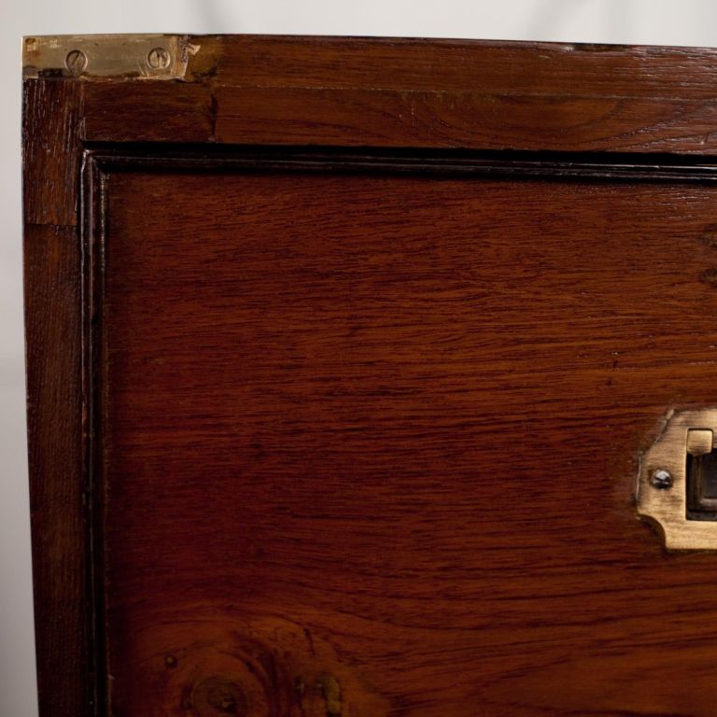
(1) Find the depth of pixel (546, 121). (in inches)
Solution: Around 13 inches.
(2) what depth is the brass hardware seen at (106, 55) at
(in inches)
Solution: Around 13 inches.
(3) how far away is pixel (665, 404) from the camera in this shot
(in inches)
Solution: Around 13 inches.
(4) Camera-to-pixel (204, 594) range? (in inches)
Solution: Around 13 inches.
